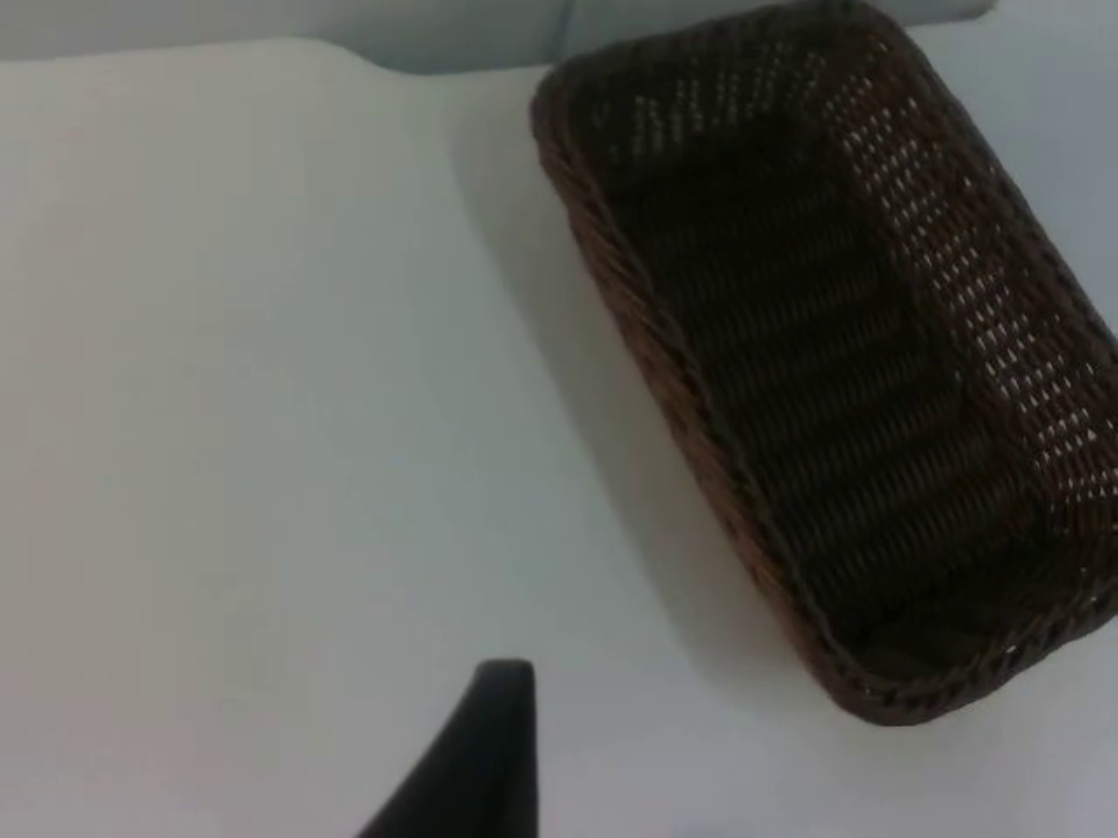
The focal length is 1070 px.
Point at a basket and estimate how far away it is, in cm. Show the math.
Location: (839, 350)
Edge pixels: (671, 435), (1044, 232)
Apparent size = √((1044 − 671)² + (435 − 232)²) = 425 px
Actual size ≈ 19.0 cm
Depth = focal length × actual size / apparent size = 1070 × 19.0 / 425 = 47.8 cm
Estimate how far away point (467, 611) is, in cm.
41.2
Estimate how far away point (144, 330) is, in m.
0.426
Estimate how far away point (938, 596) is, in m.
0.449
